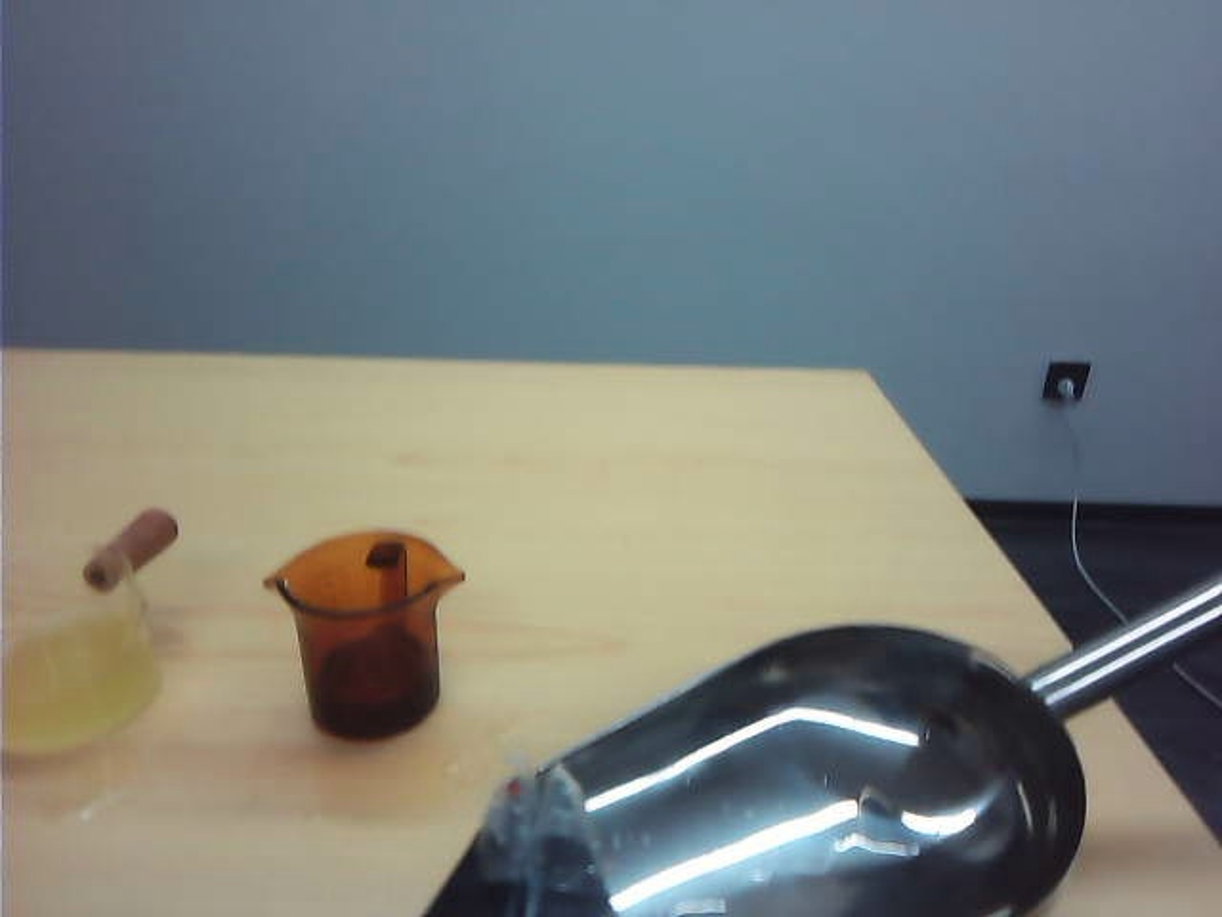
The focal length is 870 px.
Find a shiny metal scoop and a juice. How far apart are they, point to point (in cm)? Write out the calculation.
Shiny metal scoop: pixel (850, 768), depth ≈ 27.8 cm
Juice: pixel (83, 677), depth ≈ 32.4 cm
Gap across the image ≈ 27.3 cm
Depth gap = 32.4 - 27.8 = 4.6 cm
Total distance = √(gap across the image² + depth gap²) = √(27.3² + 4.6²) = 27.7 cm
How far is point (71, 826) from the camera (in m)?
0.290
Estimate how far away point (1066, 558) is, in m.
1.961
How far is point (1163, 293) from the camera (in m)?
1.869
